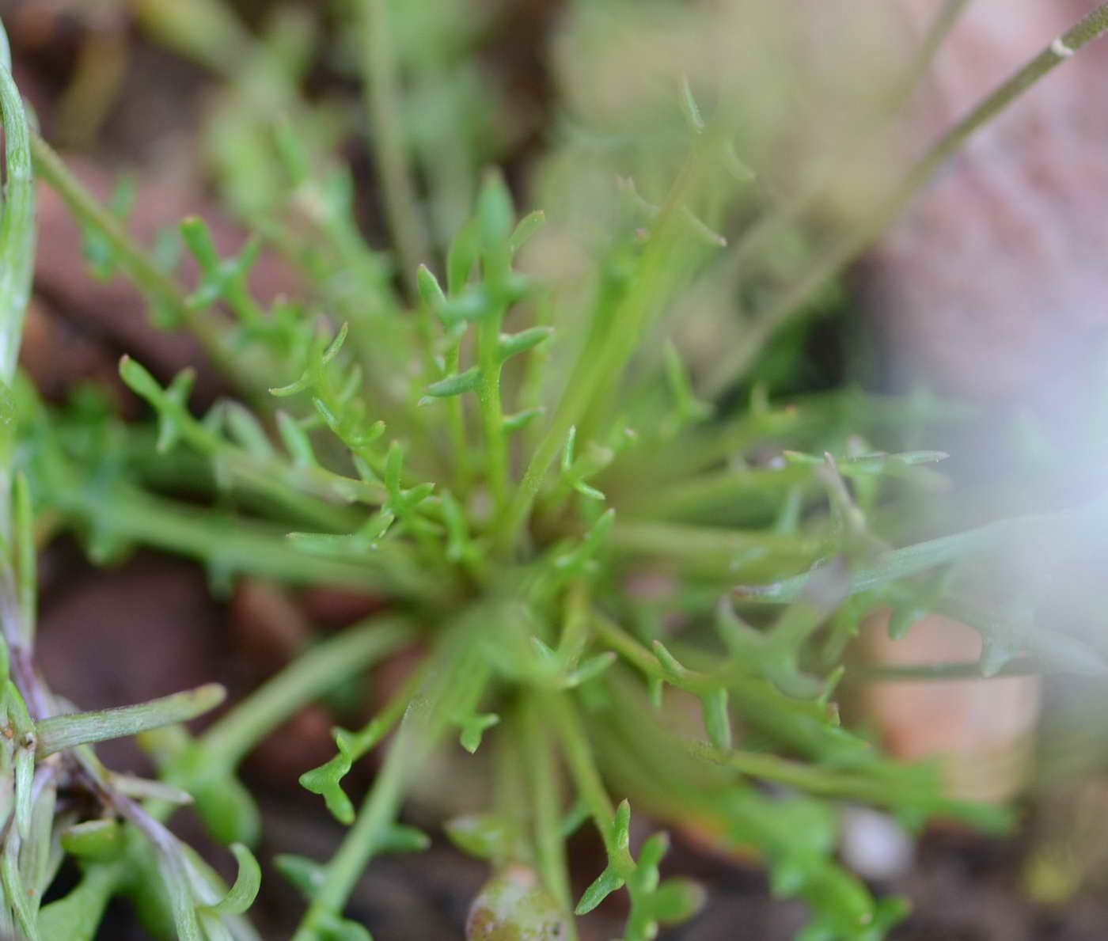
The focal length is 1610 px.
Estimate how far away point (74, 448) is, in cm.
9.5
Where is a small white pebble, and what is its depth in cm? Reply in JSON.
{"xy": [874, 844], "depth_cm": 10.3}
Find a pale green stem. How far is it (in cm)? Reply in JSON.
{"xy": [130, 254], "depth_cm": 8.2}
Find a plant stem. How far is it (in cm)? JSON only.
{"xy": [609, 348], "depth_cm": 8.0}
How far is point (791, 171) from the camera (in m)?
0.102
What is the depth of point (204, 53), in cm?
11.8
